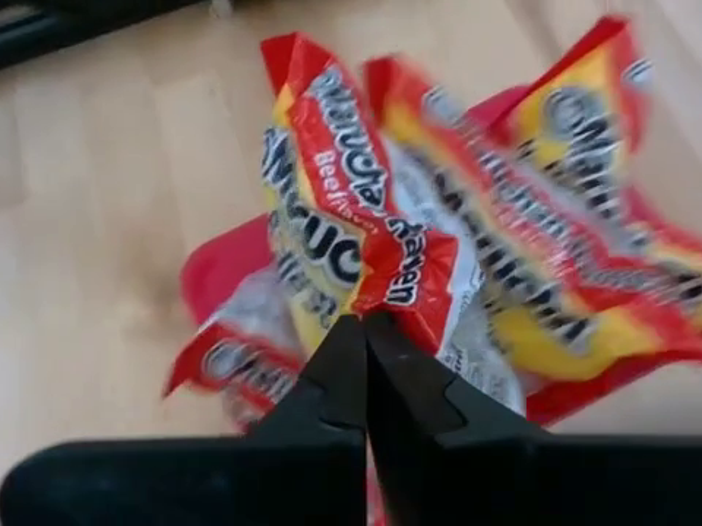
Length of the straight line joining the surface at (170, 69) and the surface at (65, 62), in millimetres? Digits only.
71

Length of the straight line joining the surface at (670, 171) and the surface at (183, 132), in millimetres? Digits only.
264

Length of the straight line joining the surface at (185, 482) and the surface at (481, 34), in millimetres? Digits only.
297

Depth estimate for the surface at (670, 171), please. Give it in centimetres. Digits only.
25.2

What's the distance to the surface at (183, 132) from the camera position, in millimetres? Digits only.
274

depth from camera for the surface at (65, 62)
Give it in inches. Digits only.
11.4

